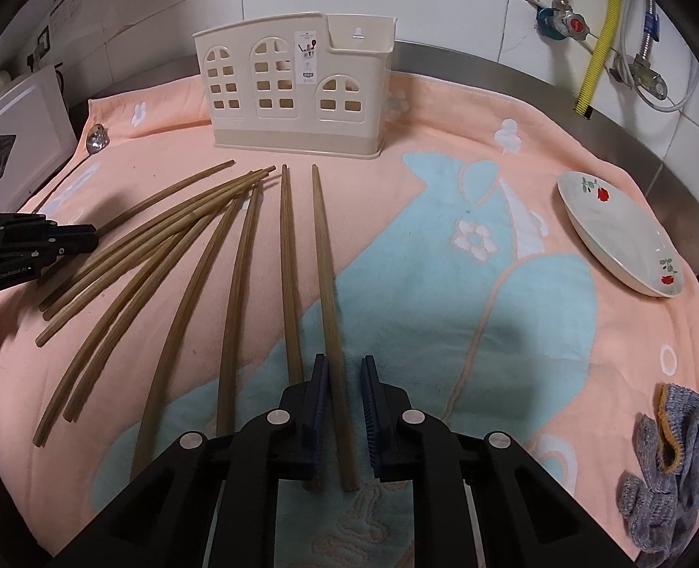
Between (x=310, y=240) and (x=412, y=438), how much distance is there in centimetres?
13.9

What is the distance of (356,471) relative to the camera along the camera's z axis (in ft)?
0.322

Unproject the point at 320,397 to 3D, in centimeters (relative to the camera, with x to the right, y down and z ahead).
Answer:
(-1.0, 3.8, 9.1)

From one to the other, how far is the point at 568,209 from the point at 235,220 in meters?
0.280

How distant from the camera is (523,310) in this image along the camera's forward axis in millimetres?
152

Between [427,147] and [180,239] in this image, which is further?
[427,147]

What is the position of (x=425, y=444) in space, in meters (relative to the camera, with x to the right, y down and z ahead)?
(0.020, 0.041, 0.062)

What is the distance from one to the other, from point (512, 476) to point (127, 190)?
36.1 cm

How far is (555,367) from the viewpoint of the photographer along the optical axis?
0.126m

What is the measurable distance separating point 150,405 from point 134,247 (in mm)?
126

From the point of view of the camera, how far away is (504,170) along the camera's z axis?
0.869 feet

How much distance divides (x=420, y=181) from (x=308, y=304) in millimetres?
156

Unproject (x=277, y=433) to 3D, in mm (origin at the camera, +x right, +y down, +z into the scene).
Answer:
(-19, 40, 67)

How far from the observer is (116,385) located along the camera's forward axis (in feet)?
0.359

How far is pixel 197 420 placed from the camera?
10.7 centimetres

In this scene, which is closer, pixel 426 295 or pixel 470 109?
pixel 426 295

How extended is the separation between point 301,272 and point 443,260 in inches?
3.50

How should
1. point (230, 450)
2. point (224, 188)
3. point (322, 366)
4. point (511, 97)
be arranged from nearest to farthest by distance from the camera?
point (230, 450)
point (322, 366)
point (224, 188)
point (511, 97)

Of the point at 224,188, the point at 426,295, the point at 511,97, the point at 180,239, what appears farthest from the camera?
the point at 511,97

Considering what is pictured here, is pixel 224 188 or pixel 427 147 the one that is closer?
pixel 224 188

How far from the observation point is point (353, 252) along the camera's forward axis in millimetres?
175

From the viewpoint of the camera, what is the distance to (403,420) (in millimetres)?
72

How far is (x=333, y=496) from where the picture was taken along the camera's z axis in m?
0.092
